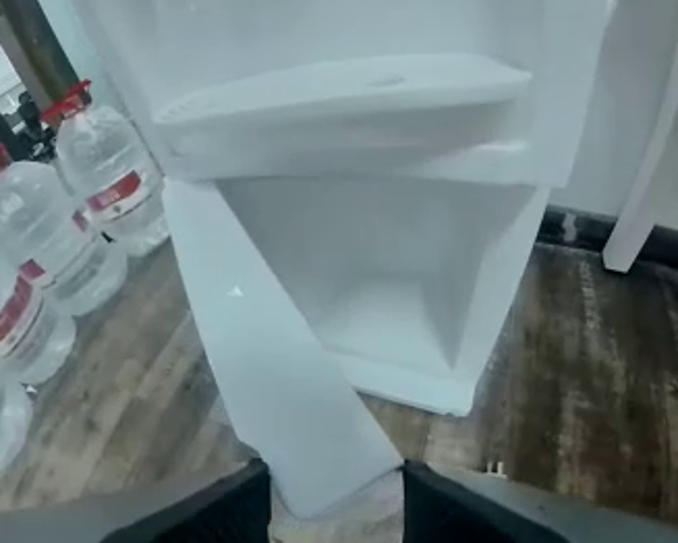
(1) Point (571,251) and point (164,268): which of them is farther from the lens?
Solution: point (164,268)
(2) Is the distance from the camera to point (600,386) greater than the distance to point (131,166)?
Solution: nope
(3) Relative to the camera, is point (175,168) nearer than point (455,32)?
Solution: nope
